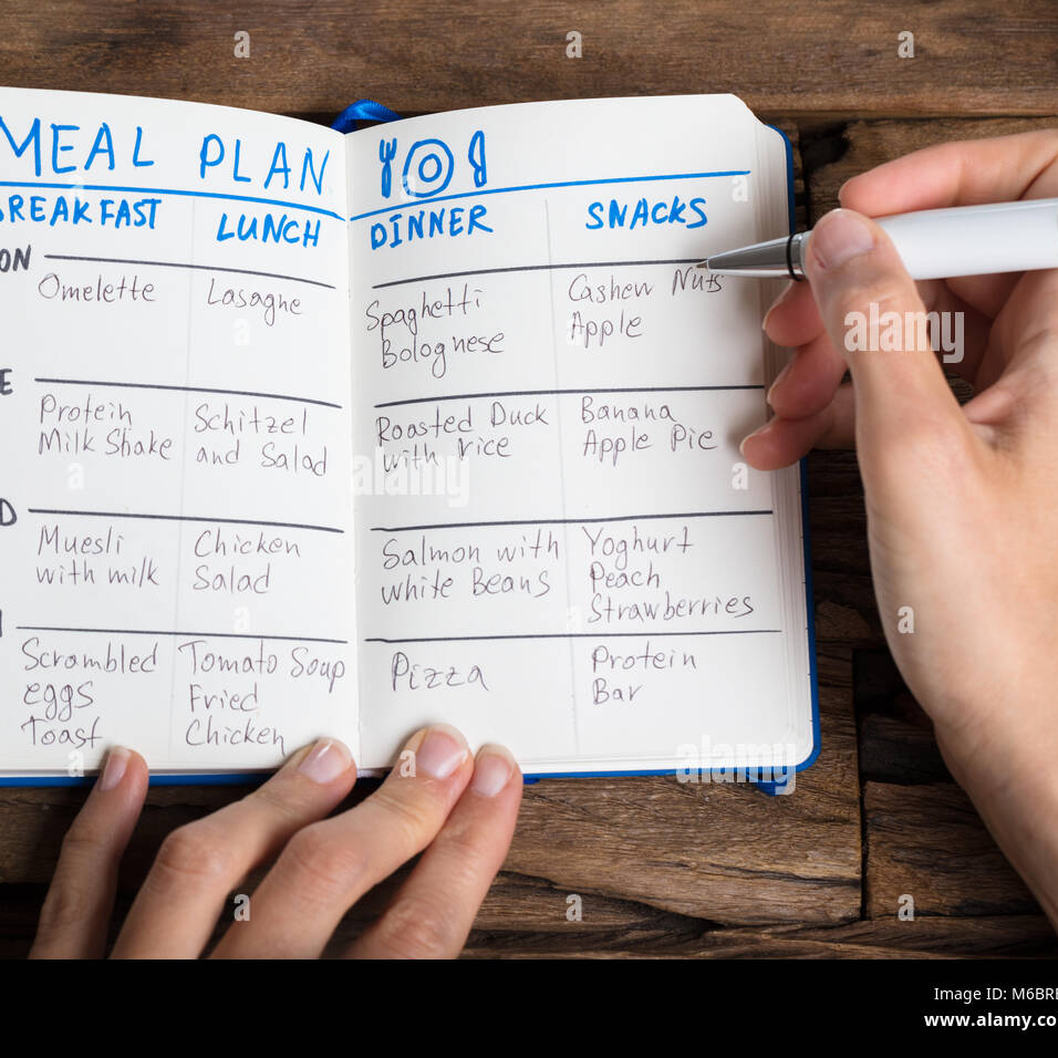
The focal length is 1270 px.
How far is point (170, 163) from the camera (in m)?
0.267
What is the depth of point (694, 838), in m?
0.270
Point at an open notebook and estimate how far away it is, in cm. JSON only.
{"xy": [338, 439], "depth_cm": 26.5}
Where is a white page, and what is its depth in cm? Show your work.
Location: (144, 438)
Endpoints: (149, 104), (149, 760)
Size in the image = 760 - 104 = 656 px
True size ≈ 13.5 cm
Depth = focal length * true size / size in the image = 1270 * 13.5 / 656 = 26.1 cm
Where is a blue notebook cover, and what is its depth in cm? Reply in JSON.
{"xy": [214, 776], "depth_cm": 26.1}
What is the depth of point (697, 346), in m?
0.265
